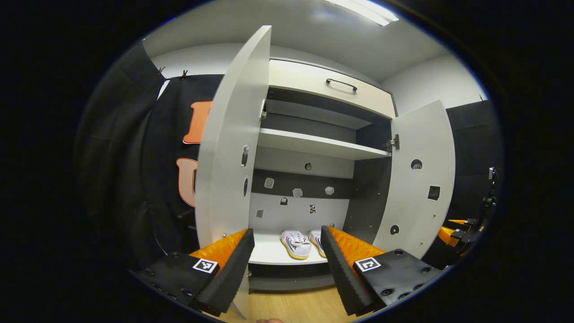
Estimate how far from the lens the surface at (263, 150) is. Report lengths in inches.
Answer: ~24.2 in.
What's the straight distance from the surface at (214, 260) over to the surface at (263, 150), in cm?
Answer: ~56.4 cm.
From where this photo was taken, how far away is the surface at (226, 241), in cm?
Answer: ~10.3 cm.
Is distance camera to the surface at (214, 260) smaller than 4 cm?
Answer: No.
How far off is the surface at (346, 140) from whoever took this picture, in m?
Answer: ~0.743 m.
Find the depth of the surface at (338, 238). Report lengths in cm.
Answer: ~11.2 cm.
